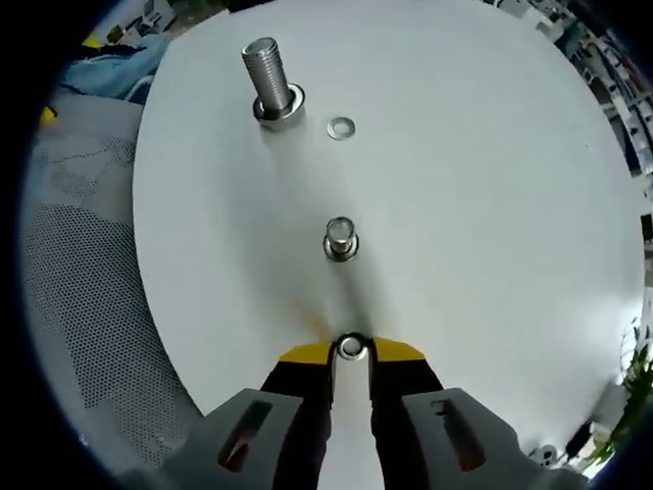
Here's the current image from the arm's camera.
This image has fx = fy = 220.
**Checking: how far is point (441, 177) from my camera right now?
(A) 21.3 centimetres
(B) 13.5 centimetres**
(B) 13.5 centimetres

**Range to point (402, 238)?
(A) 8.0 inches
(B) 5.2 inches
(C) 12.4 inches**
(B) 5.2 inches

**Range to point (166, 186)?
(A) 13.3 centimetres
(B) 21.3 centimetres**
(A) 13.3 centimetres

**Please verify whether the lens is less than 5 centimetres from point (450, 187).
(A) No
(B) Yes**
(A) No

